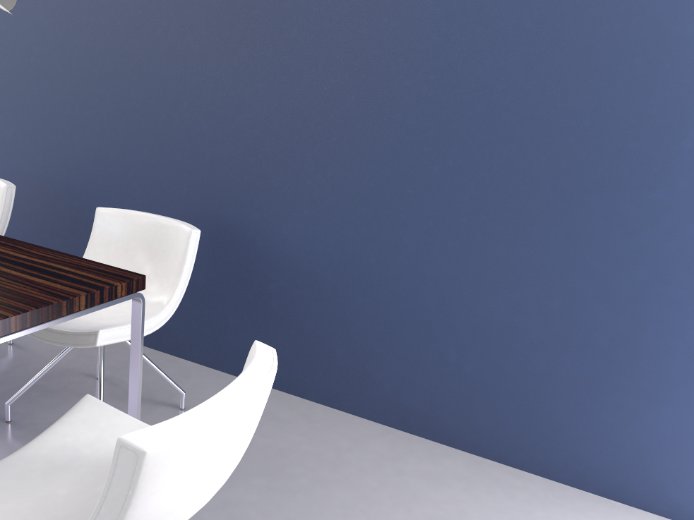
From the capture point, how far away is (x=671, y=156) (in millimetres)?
2131

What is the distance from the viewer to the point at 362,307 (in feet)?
8.88

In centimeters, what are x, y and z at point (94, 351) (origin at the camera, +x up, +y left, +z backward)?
(-46, 126, -312)

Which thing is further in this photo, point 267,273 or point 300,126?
point 267,273

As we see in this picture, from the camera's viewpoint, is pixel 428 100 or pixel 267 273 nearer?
pixel 428 100

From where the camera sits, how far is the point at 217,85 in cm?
279

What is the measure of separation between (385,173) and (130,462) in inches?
68.9

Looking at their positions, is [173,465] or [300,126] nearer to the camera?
[173,465]

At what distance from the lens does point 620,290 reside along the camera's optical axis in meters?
2.27

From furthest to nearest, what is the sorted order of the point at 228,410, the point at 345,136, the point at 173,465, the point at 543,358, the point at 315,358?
the point at 315,358, the point at 345,136, the point at 543,358, the point at 228,410, the point at 173,465

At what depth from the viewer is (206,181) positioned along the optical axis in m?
2.91

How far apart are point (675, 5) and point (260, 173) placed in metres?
1.69

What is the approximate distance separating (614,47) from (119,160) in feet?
7.41

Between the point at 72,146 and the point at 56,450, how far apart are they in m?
2.11

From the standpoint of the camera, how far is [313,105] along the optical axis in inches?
103

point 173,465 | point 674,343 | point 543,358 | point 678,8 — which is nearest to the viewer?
point 173,465

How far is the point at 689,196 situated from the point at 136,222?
2.11 metres

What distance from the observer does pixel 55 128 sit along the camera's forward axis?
3.22m

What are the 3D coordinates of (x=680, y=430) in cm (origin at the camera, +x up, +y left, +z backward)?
(-62, -121, -228)

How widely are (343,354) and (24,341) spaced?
164 cm

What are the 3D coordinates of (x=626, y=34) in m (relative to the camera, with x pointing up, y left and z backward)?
(0.76, -0.94, -2.12)

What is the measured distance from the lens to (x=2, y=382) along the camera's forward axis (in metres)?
2.72

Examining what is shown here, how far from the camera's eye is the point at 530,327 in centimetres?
243
